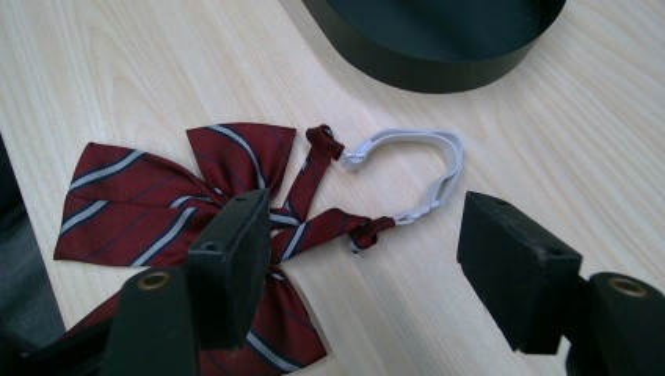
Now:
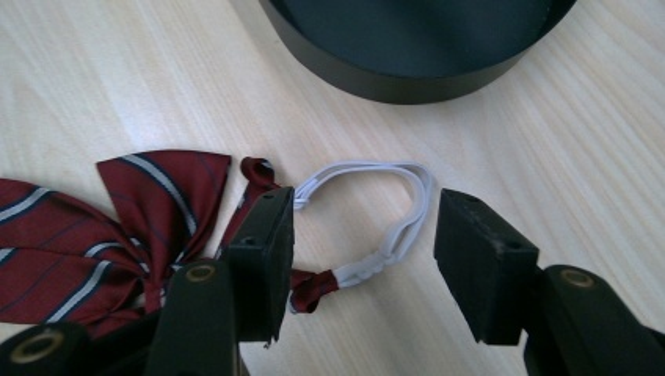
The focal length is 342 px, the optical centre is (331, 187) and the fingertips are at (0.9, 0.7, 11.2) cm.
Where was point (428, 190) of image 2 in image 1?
[461, 152]
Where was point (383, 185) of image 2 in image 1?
[421, 152]
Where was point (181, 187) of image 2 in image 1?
[255, 151]
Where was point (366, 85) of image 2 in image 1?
[406, 73]
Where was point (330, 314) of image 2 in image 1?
[382, 256]
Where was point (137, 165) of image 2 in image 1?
[221, 132]
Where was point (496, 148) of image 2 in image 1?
[509, 126]
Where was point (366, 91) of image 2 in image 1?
[403, 82]
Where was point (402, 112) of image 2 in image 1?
[432, 99]
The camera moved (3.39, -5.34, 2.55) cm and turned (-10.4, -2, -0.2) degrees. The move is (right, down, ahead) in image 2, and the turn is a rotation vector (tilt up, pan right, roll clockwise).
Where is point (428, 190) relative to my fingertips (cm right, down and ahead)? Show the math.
Match in image 1: (461, 152)
Lens distortion: small
Without the rotation = (461, 152) rotated by (10.4, 2, 0.2) degrees = (480, 87)
Shift in y = 87 − 190 = -103 px
Pixels from centre = 87 − 187 = -100 px
Depth = (focal length × move down − pixels from centre × move ahead) / shift = (342 × (-5.34) − (-100) × 2.55) / (-103) = (-1826.28 − (-255)) / (-103) = -1571.28 / (-103) = 15.3 cm
Right of the camera = (x − centre x) × depth / focal length = (428 − 331) × 15.3 / 342 = 4.3 cm
Down from the camera = (y − centre y) × depth / focal length = (190 − 187) × 15.3 / 342 = 0.1 cm
Offset = (right, down, depth) − fingertips = (4.3, 0.1, 15.3) − (0.9, 0.7, 11.2) = (3.4, -0.6, 4.1) cm
If I closed now, would that point be between the fingertips? no
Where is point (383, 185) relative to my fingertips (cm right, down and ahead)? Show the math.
Match in image 1: (421, 152)
Lens distortion: small
Without the rotation = (421, 152) rotated by (10.4, 2, 0.2) degrees = (438, 87)
Shift in y = 87 − 185 = -98 px
Pixels from centre = 87 − 187 = -100 px
Depth = (focal length × move down − pixels from centre × move ahead) / shift = (342 × (-5.34) − (-100) × 2.55) / (-98) = (-1826.28 − (-255)) / (-98) = -1571.28 / (-98) = 16.0 cm
Right of the camera = (x − centre x) × depth / focal length = (383 − 331) × 16.0 / 342 = 2.4 cm
Down from the camera = (y − centre y) × depth / focal length = (185 − 187) × 16.0 / 342 = -0.1 cm
Offset = (right, down, depth) − fingertips = (2.4, -0.1, 16.0) − (0.9, 0.7, 11.2) = (1.5, -0.8, 4.8) cm
If I closed now, would that point be between the fingertips? no
